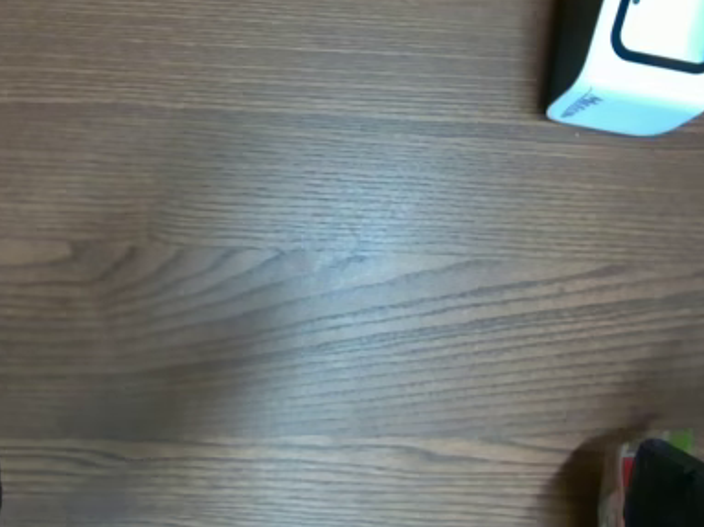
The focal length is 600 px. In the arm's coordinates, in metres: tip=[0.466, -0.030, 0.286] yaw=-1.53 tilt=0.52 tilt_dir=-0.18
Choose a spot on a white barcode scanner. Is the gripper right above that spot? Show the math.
White barcode scanner: pixel (658, 0)
Going straight down, the gripper lands at: (244, 334)
Error right in the picture ~ 0.230 m
Error up in the picture ~ 0.198 m
Picture right, in the arm's axes = (cos(yaw), sin(yaw)) = (cos(-1.53), sin(-1.53)) = (0.041, -0.999)
Picture up, in the arm's axes = (-sin(yaw), cos(yaw)) = (0.999, 0.041)
Move = error right * picture right + error up * picture up = 0.230 * (0.041, -0.999) + 0.198 * (0.999, 0.041) = (0.207, -0.222) m
Target = tip + move = (0.466, -0.030) + (0.207, -0.222) = (0.673, -0.252) m
Distance to move = sqrt(0.207**2 + (-0.222)**2) = 0.304 m
Lined up (within 0.02 m)? 0.304 >= 0.02, so no
